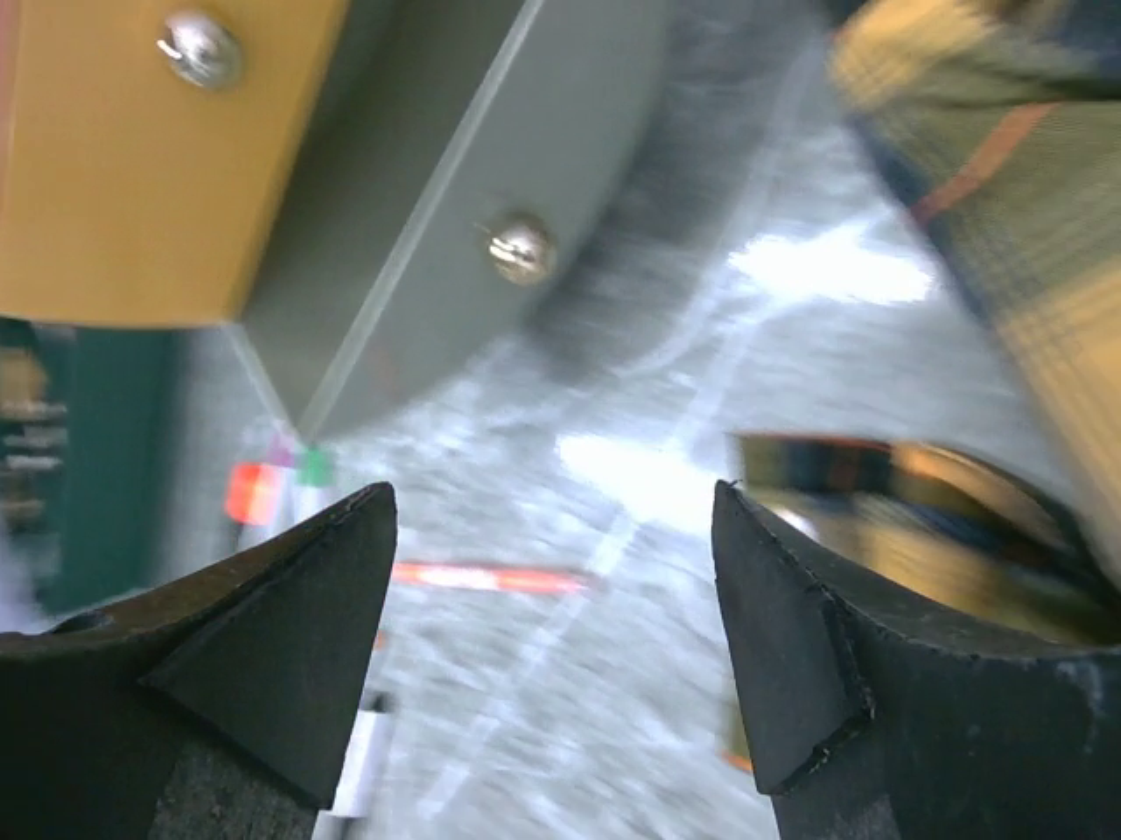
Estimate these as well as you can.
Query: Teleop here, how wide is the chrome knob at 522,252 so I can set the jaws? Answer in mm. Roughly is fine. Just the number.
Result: 20
